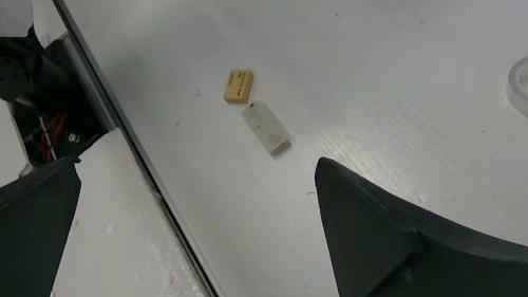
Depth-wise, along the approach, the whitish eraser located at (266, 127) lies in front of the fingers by 16 cm.
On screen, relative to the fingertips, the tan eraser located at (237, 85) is higher.
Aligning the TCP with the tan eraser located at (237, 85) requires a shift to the right.
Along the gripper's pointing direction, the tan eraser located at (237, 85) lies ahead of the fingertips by 21 cm.
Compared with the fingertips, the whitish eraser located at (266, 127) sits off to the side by 5 cm to the right.
